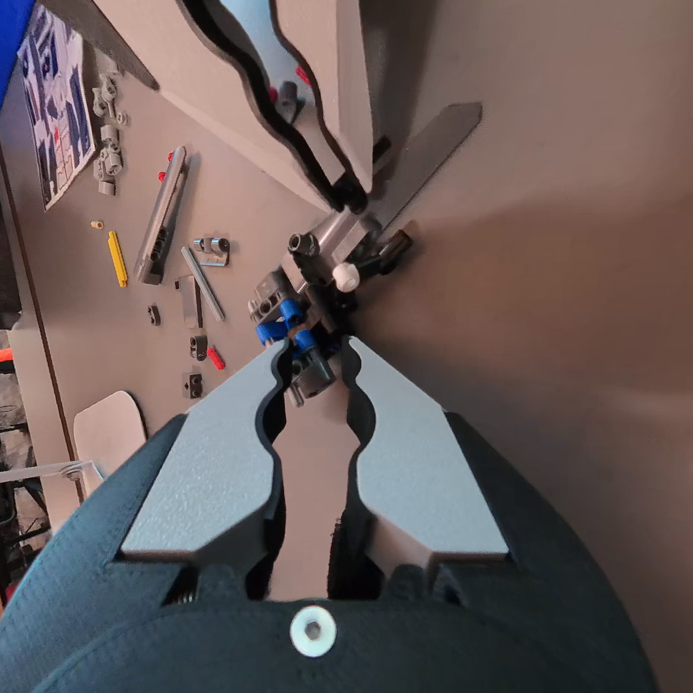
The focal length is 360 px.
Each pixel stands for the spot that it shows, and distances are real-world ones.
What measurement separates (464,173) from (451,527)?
0.114 metres

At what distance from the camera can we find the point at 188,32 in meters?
0.103

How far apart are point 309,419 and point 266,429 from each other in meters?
0.085

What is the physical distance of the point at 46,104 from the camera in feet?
1.084

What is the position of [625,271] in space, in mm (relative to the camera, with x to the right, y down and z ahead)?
(76, -20, 109)

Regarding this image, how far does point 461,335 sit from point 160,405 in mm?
228

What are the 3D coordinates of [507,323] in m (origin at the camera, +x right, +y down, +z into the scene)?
(0.052, -0.007, 0.126)

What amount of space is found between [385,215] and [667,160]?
0.261 feet

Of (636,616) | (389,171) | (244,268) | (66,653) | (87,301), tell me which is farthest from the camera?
(87,301)

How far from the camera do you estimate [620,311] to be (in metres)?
0.110

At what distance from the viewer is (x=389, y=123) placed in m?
0.146

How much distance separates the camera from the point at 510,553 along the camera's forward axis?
0.204 ft

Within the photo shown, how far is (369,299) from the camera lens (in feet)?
0.507

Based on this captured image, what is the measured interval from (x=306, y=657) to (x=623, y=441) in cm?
10.8

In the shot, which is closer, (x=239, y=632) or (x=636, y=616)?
(x=239, y=632)

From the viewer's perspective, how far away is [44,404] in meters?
0.432

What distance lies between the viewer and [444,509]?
69mm

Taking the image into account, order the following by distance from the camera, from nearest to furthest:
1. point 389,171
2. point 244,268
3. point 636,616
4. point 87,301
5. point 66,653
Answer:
point 66,653 < point 636,616 < point 389,171 < point 244,268 < point 87,301

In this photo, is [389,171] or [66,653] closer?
[66,653]

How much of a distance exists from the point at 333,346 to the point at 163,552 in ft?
0.340

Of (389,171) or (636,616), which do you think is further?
(389,171)

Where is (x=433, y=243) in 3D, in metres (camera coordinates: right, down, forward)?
(0.030, -0.036, 0.139)

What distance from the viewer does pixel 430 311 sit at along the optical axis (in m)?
0.141
